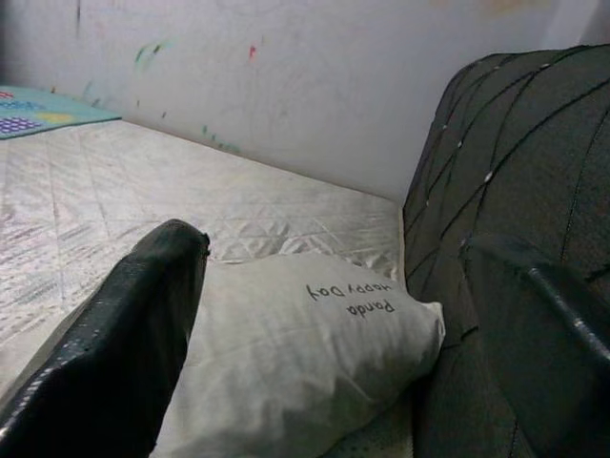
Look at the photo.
- Need to know the nearer one: the pillow near [294, 352] or the spot at [444, 293].
A. the spot at [444, 293] B. the pillow near [294, 352]
- B.
- Need to know the nearer one: the spot at [72, 301] or the spot at [532, 336].
A. the spot at [72, 301] B. the spot at [532, 336]
- B.
- Need to know the nearer one: the spot at [301, 418] or the spot at [422, 169].
A. the spot at [301, 418] B. the spot at [422, 169]
- A.
- Need to know the nearer one: the spot at [273, 435] or the spot at [315, 199].
A. the spot at [273, 435] B. the spot at [315, 199]
- A.
